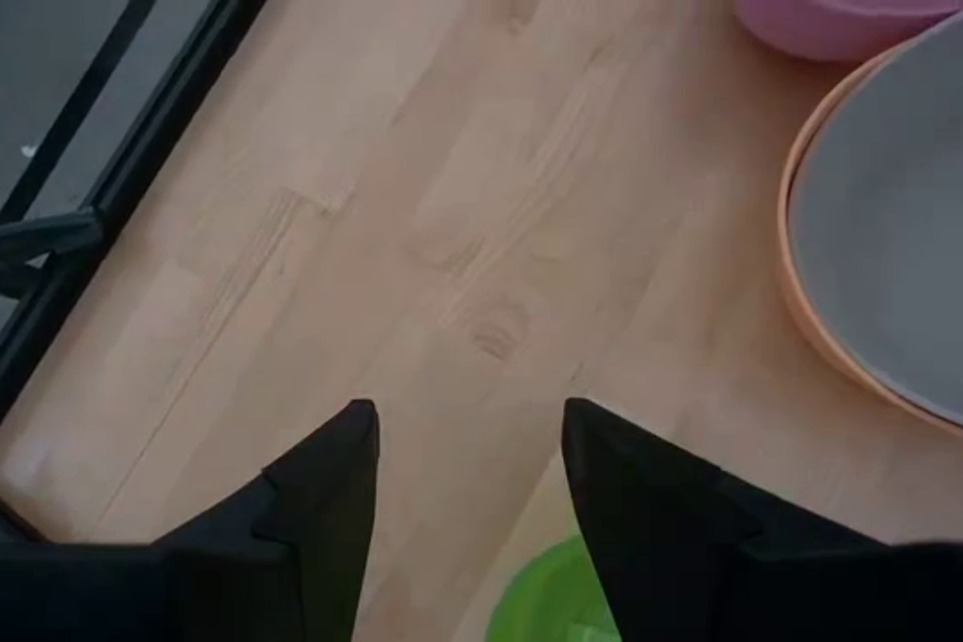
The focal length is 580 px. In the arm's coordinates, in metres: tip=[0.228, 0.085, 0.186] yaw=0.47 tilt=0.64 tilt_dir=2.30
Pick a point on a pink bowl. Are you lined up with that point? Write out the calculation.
Pink bowl: at (823, 29)
Where the gripper would land if lowered vertically: (518, 462)
Gap right in the picture ≈ 0.143 m
Gap up in the picture ≈ 0.181 m
Picture right, in the arm's axes = (cos(yaw), sin(yaw)) = (cos(0.47), sin(0.47)) = (0.892, 0.453)
Picture up, in the arm's axes = (-sin(yaw), cos(yaw)) = (-0.453, 0.892)
Move = gap right × picture right + gap up × picture up = 0.143 × (0.892, 0.453) + 0.181 × (-0.453, 0.892) = (0.046, 0.226) m
Target = tip + move = (0.228, 0.085) + (0.046, 0.226) = (0.274, 0.311) m
Length of the move = √(0.046² + 0.226²) = 0.231 m
Lined up (within 0.02 m)? 0.231 ≥ 0.02, so no
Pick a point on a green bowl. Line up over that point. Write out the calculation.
Green bowl: at (553, 609)
Where the gripper would land if lowered vertically: (518, 462)
Gap right in the picture ≈ 0.014 m
Gap up in the picture ≈ -0.070 m
Picture right, in the arm's axes = (cos(yaw), sin(yaw)) = (cos(0.47), sin(0.47)) = (0.892, 0.453)
Picture up, in the arm's axes = (-sin(yaw), cos(yaw)) = (-0.453, 0.892)
Move = gap right × picture right + gap up × picture up = 0.014 × (0.892, 0.453) + (-0.070) × (-0.453, 0.892) = (0.044, -0.056) m
Target = tip + move = (0.228, 0.085) + (0.044, -0.056) = (0.272, 0.029) m
Length of the move = √(0.044² + (-0.056)²) = 0.071 m
Lined up before the move (within 0.02 m)? 0.071 ≥ 0.02, so no
